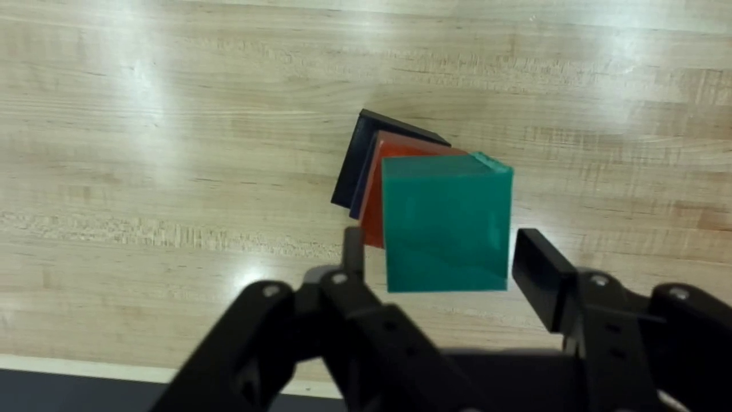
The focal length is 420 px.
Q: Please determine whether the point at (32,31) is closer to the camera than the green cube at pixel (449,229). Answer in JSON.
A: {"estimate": false}
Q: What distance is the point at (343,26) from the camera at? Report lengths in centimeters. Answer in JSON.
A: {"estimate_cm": 33.2}
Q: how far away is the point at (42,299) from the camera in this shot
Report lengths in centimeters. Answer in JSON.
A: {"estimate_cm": 40.9}
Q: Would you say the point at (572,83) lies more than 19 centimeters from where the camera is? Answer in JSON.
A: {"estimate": true}
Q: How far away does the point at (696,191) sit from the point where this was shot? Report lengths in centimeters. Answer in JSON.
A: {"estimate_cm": 35.3}
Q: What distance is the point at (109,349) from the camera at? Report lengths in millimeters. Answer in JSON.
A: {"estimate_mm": 423}
